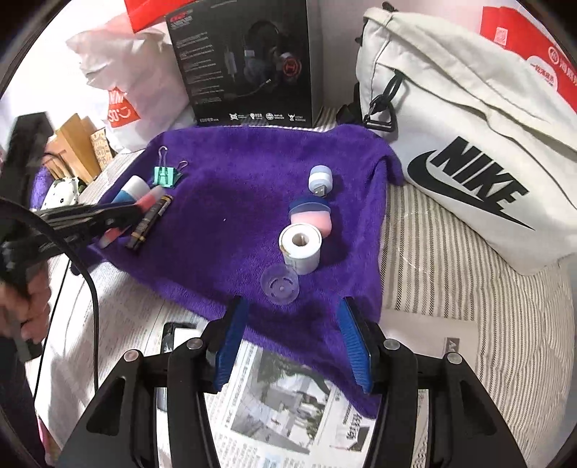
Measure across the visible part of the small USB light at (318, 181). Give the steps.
Actual span ≈ 2.3 cm
Edge pixels: (308, 181), (333, 181)
Span in the image = 333 − 308 = 25 px
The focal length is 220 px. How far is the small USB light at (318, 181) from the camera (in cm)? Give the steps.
Distance from the camera = focal length × actual span / span in the image = 220 × 2.3 / 25 = 20.2 cm
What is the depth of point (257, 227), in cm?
20.4
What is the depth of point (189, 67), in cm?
23.2
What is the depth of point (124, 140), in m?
0.303
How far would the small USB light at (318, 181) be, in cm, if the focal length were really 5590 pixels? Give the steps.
Distance from the camera = focal length × actual span / span in the image = 5590 × 2.3 / 25 = 514.3 cm
